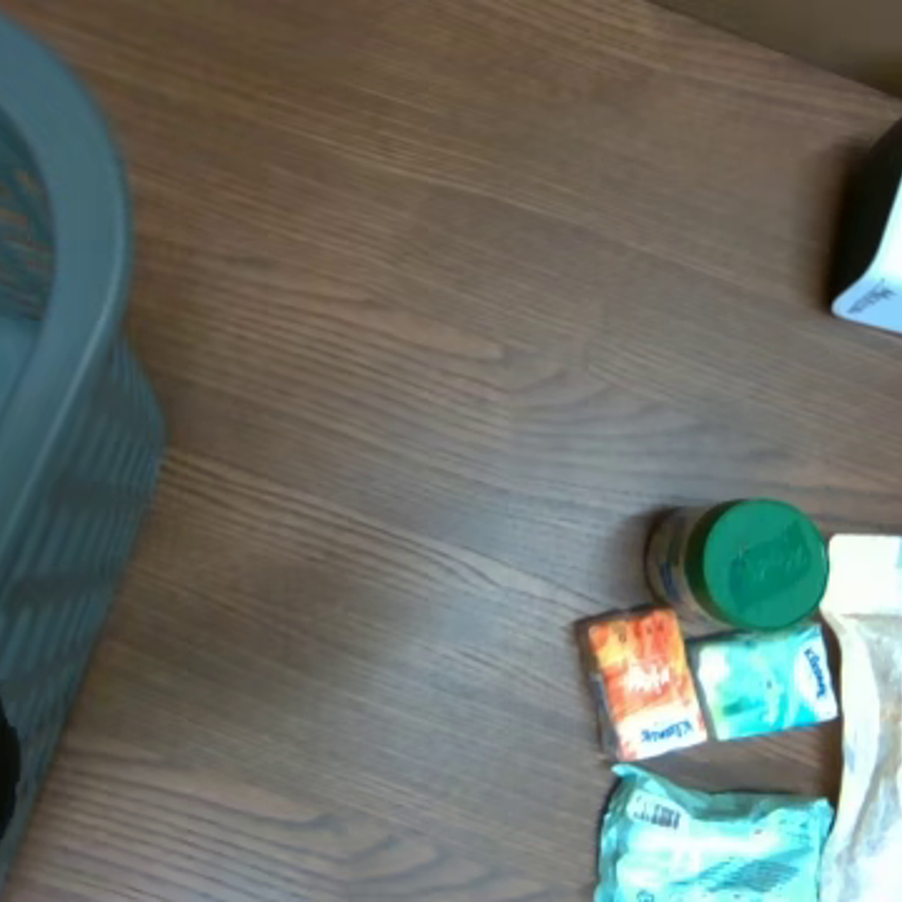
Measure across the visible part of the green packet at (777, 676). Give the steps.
Actual span ≈ 7.5 cm
Endpoints: (700, 692), (828, 666)
Span in the image = √((828 - 700)² + (692 - 666)²) = 131 px
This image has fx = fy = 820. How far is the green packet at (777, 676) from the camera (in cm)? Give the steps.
Distance = focal length × actual span / span in the image = 820 × 7.5 / 131 = 46.9 cm
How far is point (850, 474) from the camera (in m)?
0.50
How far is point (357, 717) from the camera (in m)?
0.46
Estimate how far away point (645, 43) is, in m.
0.53
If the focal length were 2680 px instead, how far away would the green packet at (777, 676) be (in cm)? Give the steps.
Distance = focal length × actual span / span in the image = 2680 × 7.5 / 131 = 153.4 cm
